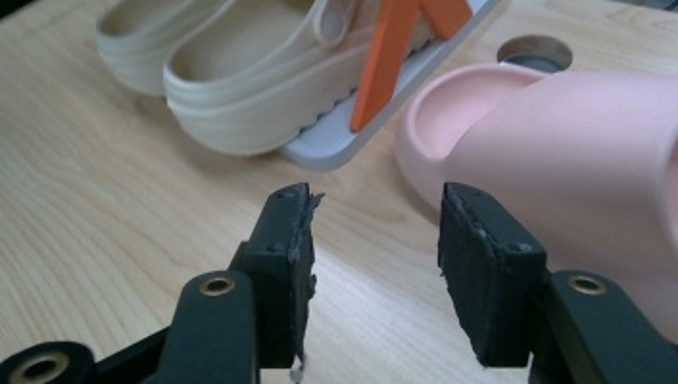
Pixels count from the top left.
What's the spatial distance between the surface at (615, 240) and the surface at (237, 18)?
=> Around 10 inches, point to point.
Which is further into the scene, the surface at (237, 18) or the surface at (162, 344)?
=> My answer is the surface at (237, 18).
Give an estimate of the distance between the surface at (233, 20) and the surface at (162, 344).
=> The distance is about 10 inches.
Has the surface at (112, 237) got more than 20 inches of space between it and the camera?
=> no
